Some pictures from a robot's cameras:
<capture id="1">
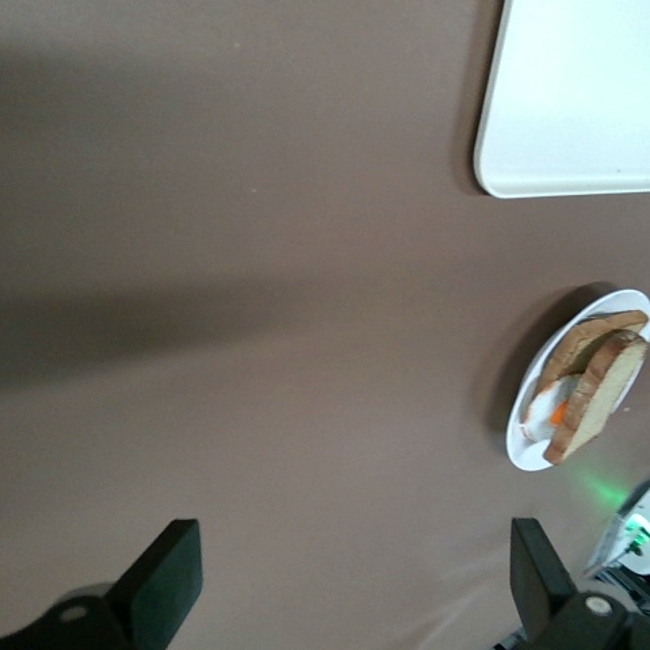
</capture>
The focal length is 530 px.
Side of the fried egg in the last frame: right.
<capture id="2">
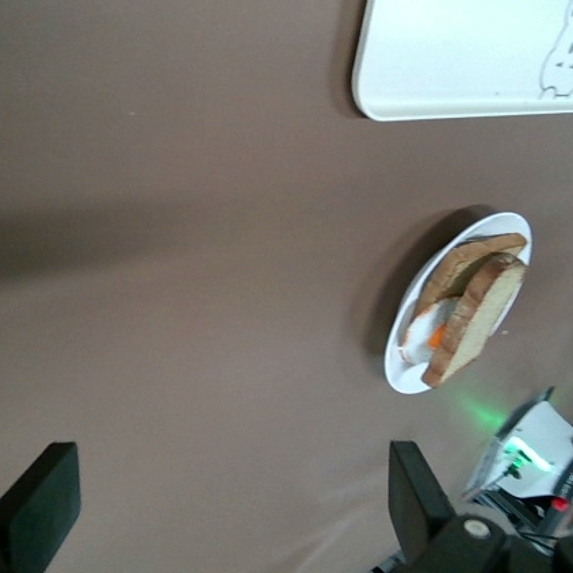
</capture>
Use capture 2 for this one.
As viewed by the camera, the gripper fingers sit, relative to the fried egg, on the left.
